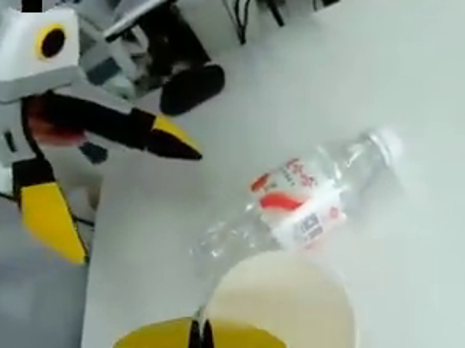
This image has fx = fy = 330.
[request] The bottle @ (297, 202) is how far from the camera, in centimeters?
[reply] 21
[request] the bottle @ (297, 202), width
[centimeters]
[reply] 6
